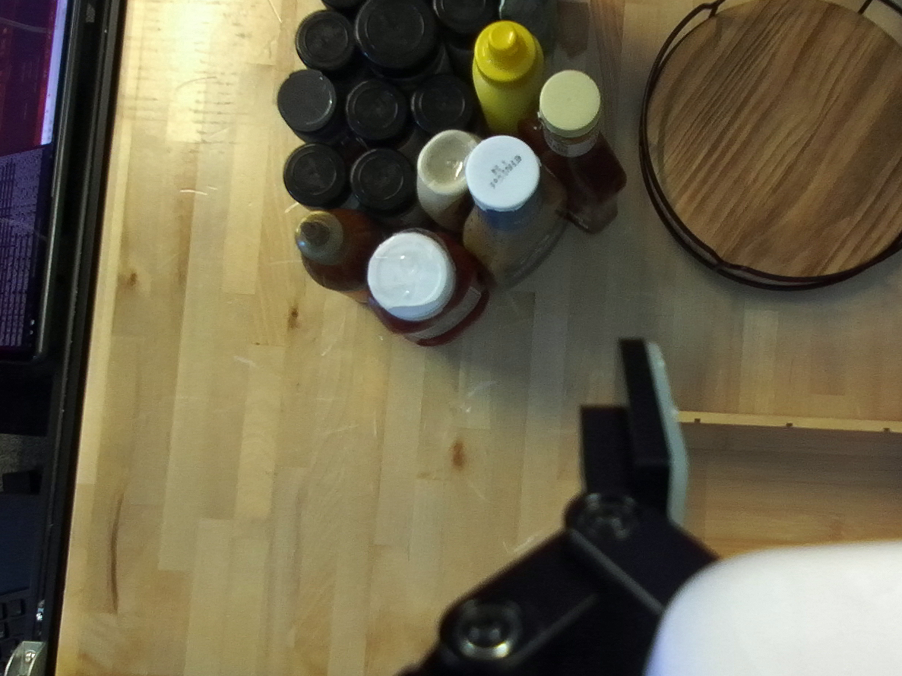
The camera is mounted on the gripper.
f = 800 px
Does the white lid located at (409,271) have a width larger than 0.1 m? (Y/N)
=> N
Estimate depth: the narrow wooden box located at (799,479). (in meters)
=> 0.627 m
